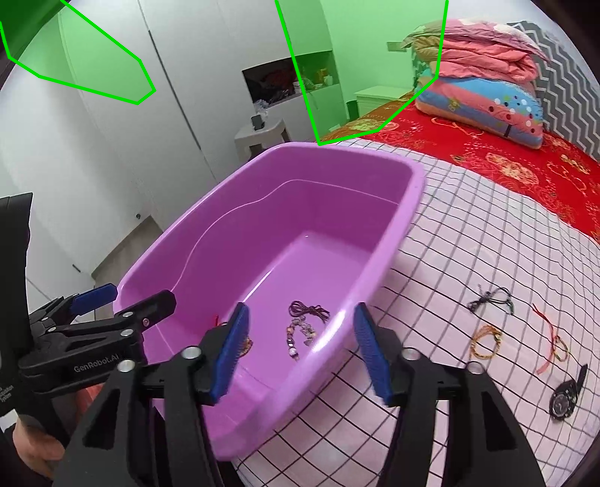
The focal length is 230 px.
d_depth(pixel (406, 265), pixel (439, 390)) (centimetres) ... 29.9
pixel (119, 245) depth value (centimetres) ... 166.1
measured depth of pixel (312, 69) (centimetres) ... 177.5
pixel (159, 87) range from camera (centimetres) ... 90.6
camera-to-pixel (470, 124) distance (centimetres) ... 68.0
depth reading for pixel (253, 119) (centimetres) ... 119.5
